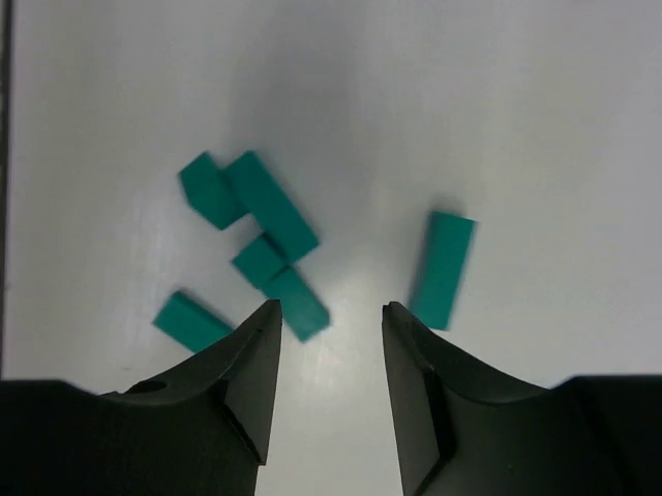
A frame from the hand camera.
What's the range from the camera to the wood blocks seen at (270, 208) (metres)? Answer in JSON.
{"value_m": 0.260}
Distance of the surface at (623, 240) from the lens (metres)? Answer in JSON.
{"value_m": 0.286}
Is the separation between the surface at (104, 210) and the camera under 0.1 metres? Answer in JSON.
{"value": false}
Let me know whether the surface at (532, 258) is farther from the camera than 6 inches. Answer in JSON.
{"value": true}
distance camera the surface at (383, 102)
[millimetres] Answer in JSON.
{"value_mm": 263}
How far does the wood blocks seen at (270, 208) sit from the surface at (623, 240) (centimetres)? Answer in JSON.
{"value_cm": 24.8}
